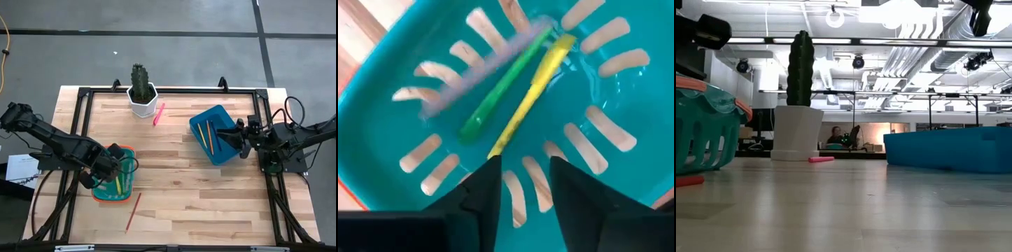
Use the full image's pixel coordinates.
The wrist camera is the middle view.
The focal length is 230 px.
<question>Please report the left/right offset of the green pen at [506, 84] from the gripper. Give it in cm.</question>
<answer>Left 1.3 centimeters.</answer>
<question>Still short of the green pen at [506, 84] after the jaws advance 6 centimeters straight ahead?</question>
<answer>Yes.</answer>
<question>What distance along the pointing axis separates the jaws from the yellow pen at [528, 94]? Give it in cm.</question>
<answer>10.7 centimeters.</answer>
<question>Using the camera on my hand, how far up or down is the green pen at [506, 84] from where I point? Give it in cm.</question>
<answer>Up 2.3 centimeters.</answer>
